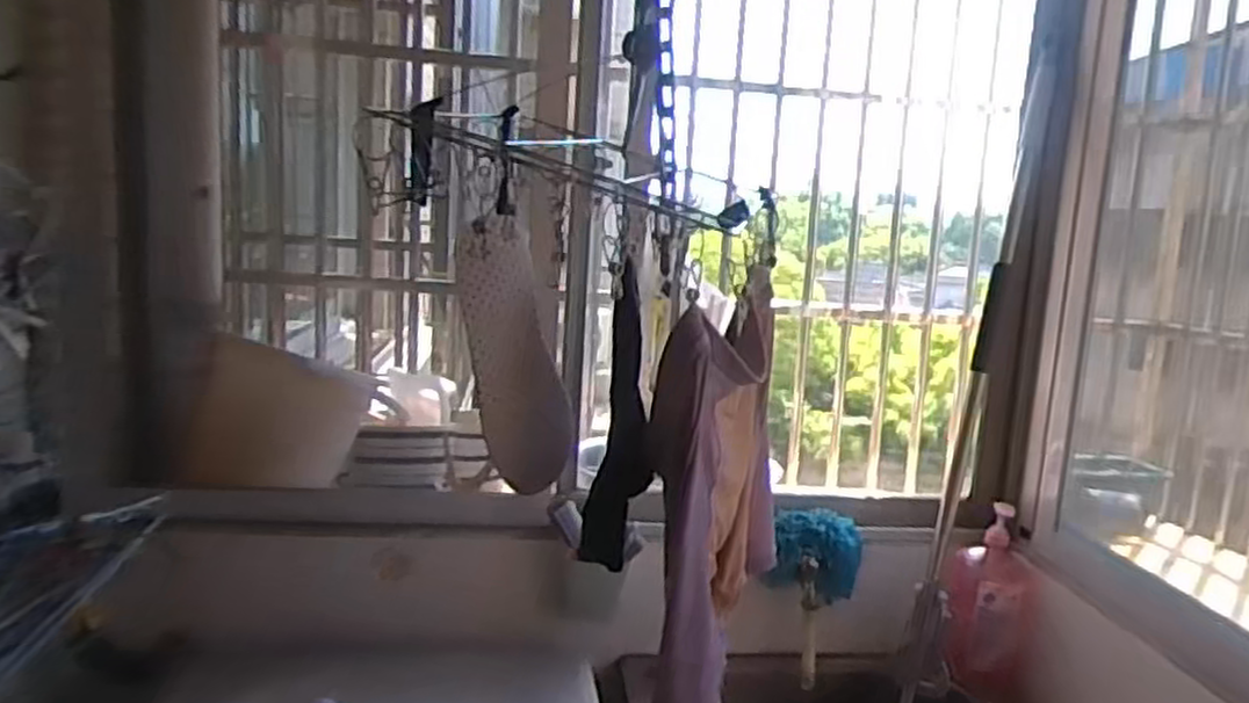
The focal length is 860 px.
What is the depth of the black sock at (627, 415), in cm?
67.7
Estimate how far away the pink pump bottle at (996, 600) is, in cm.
142.4
